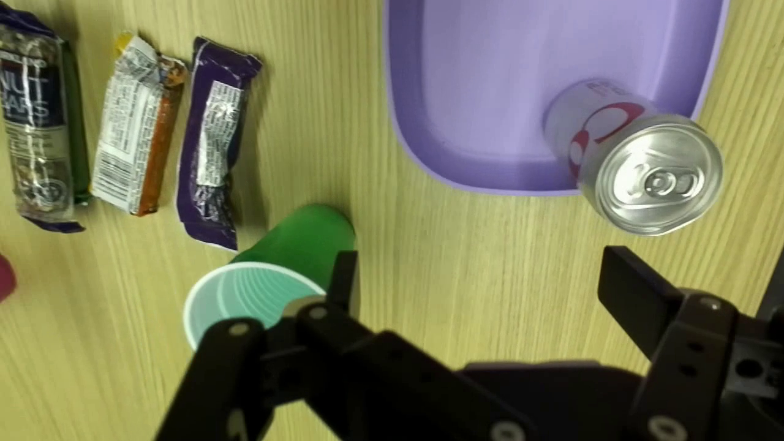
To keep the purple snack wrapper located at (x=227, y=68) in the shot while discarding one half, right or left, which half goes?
Right
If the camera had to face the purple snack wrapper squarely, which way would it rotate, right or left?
Left
